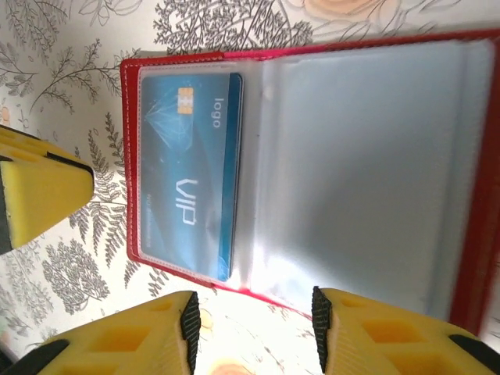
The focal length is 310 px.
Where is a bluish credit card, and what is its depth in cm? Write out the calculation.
Position in the image: (190, 111)
Edges: (184, 268), (192, 74)
Apparent span = √((192 - 184)² + (268 - 74)²) = 194 px
Actual span ≈ 8.7 cm
Distance from the camera = focal length × actual span / apparent span = 310 × 8.7 / 194 = 13.9 cm
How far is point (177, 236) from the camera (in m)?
0.143
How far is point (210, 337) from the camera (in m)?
0.155
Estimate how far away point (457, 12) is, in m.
0.090
